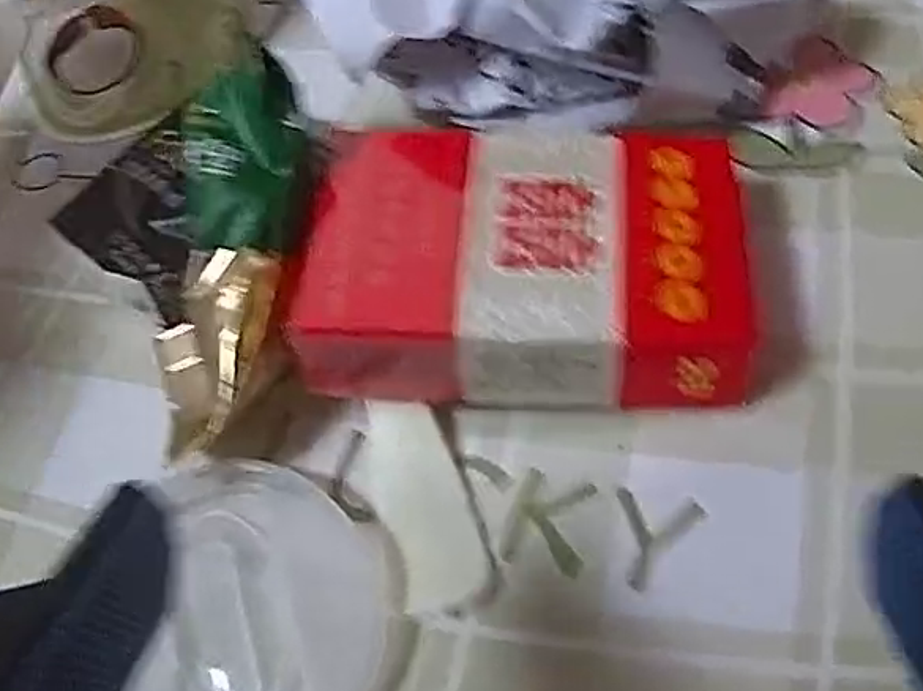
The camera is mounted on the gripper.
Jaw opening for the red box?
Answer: 5.8 cm
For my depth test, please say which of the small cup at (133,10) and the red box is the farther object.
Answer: the small cup
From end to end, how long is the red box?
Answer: 8.8 cm
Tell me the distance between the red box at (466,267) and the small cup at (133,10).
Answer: 14.7 cm
